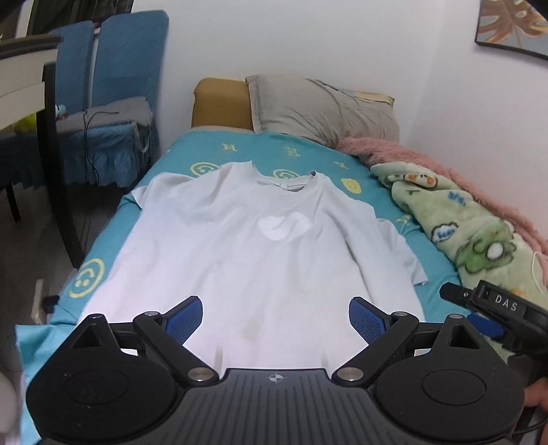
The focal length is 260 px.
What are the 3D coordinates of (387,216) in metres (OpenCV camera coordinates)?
(0.289, -0.059, 0.620)

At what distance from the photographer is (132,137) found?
0.748m

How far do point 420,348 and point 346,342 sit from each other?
18.9cm

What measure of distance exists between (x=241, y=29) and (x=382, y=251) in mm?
1075

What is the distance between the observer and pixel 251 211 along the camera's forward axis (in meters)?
0.440

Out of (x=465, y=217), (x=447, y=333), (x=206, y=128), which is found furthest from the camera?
(x=206, y=128)

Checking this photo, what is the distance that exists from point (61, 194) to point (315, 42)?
1158 mm

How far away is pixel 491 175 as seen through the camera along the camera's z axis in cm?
68.6

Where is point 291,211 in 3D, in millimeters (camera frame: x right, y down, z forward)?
(28, -50, 464)

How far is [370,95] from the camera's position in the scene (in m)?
0.990

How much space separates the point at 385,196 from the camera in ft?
2.354

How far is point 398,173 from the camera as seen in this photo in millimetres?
685

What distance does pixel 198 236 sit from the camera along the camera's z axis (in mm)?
362

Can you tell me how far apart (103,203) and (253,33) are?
1005mm

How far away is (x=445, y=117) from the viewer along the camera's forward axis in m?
0.920

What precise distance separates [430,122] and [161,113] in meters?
1.343

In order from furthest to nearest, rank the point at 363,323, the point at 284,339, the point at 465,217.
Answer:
the point at 465,217 → the point at 284,339 → the point at 363,323

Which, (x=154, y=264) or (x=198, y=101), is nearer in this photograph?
(x=154, y=264)

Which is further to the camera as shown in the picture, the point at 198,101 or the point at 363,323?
the point at 198,101

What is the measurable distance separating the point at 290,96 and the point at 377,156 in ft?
1.331

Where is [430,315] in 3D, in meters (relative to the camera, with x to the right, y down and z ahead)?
(0.275, 0.136, 0.380)

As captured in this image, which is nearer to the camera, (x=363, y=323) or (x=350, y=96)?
(x=363, y=323)

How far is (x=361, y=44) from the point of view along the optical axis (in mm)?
893
